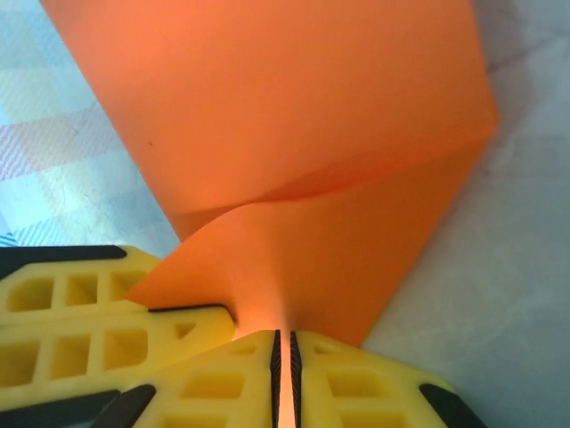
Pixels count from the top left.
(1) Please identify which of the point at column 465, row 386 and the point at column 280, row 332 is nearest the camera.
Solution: the point at column 465, row 386
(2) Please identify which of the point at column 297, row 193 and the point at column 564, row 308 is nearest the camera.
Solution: the point at column 564, row 308
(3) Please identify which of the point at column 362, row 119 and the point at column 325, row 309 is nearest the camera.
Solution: the point at column 362, row 119
